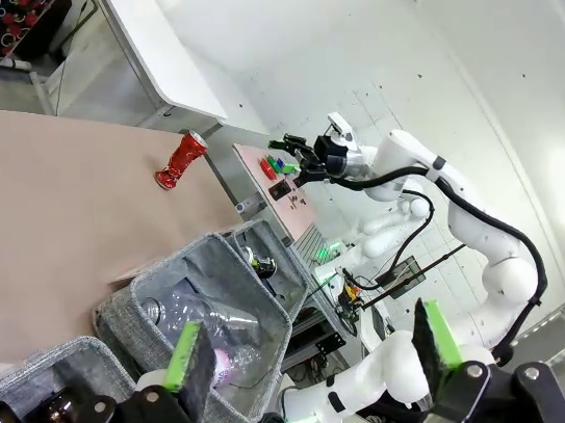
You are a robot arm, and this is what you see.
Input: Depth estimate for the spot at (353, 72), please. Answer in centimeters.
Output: roughly 354.5 centimeters
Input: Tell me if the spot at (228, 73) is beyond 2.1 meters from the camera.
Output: yep
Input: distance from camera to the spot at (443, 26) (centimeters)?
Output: roughly 300.3 centimeters
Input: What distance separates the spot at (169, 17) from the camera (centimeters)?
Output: roughly 182.6 centimeters
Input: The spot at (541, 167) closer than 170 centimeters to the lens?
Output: nope
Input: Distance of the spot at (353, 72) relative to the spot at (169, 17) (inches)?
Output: roughly 86.4 inches
